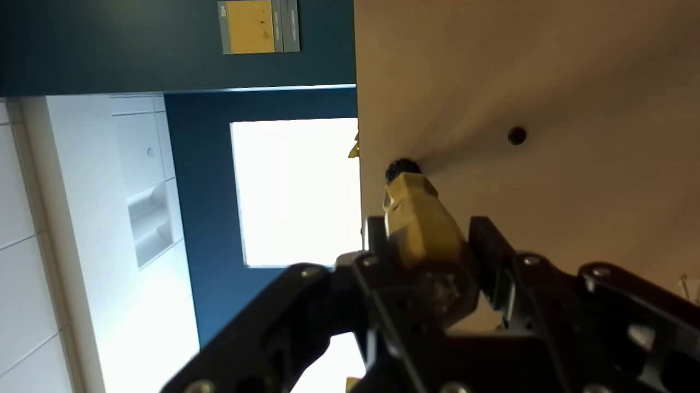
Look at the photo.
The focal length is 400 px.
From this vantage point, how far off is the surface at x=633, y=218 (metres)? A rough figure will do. about 0.3 m
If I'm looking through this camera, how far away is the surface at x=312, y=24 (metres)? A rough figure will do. about 1.8 m
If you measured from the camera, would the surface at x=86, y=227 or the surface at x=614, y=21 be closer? the surface at x=614, y=21
